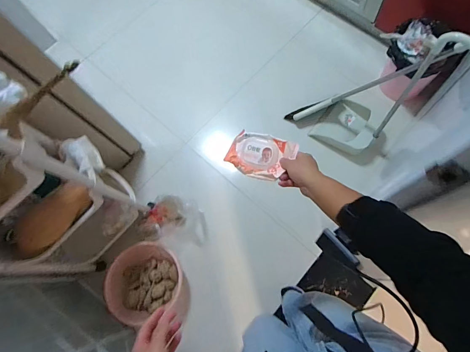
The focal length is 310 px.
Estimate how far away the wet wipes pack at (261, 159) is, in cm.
62.7
